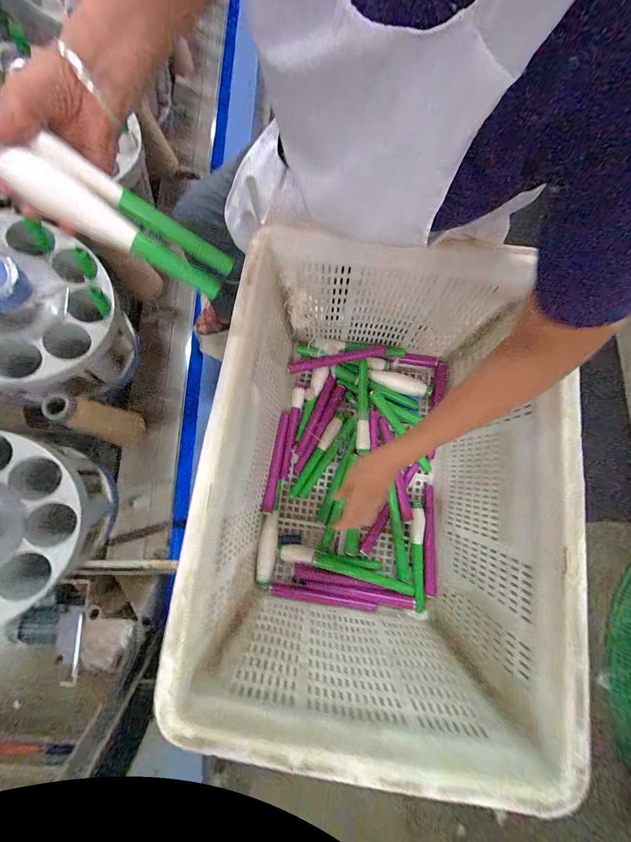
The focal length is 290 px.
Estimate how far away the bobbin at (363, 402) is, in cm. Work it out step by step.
Edge pixels: (363, 360), (363, 455)
True size ≈ 19.6 cm
Size in the image = 455 - 360 = 95 px
Distance = focal length * true size / size in the image = 290 * 19.6 / 95 = 59.8 cm
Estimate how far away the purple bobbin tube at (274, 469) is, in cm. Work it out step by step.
Edge pixels: (286, 412), (265, 514)
True size ≈ 21.3 cm
Size in the image = sqrt((286 - 265)^2 + (514 - 412)^2) = 104 px
Distance = focal length * true size / size in the image = 290 * 21.3 / 104 = 59.4 cm
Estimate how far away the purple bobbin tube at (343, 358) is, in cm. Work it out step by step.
Edge pixels: (288, 368), (386, 351)
True size ≈ 20.6 cm
Size in the image = sqrt((386 - 288)^2 + (368 - 351)^2) = 99 px
Distance = focal length * true size / size in the image = 290 * 20.6 / 99 = 60.3 cm
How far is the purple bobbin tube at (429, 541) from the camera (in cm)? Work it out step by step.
Edge pixels: (428, 484), (430, 598)
True size ≈ 21.8 cm
Size in the image = sqrt((430 - 428)^2 + (598 - 484)^2) = 114 px
Distance = focal length * true size / size in the image = 290 * 21.8 / 114 = 55.5 cm
